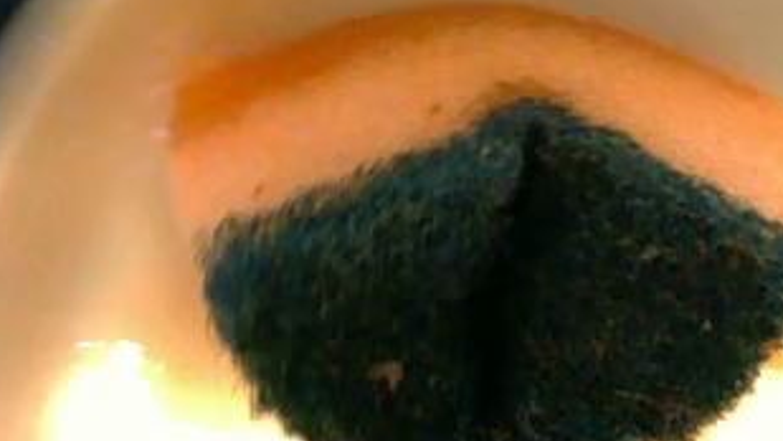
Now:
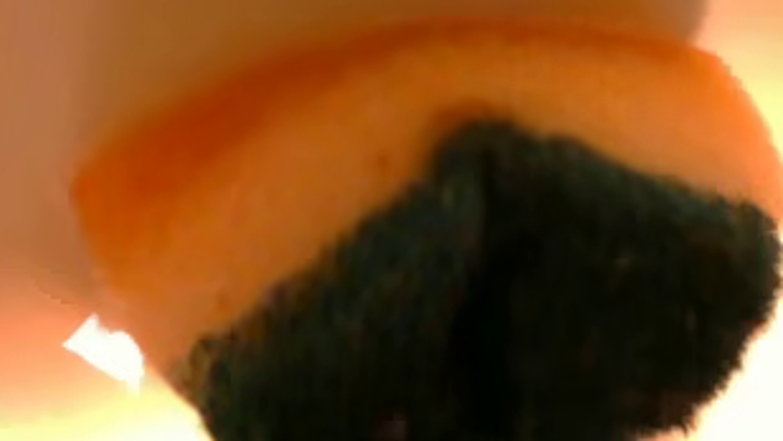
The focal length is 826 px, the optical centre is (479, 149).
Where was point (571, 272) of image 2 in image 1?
moved
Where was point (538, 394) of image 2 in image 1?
moved
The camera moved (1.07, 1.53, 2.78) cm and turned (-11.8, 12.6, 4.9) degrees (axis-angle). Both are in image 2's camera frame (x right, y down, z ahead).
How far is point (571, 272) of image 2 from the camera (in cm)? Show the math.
Match in image 1: it moved, so can't triangulate
Estimated depth: about 6.8 cm
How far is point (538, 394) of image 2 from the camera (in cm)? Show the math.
Match in image 1: it moved, so can't triangulate
Estimated depth: about 7.0 cm
